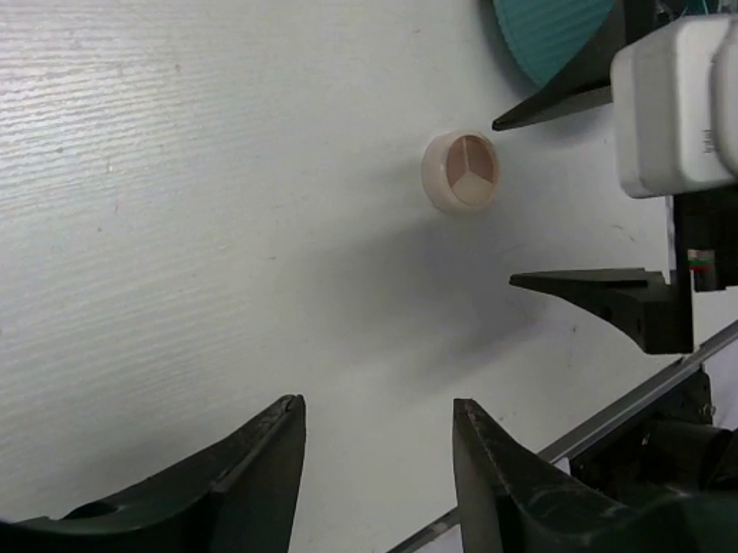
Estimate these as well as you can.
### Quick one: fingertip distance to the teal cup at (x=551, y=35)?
~27.0 centimetres

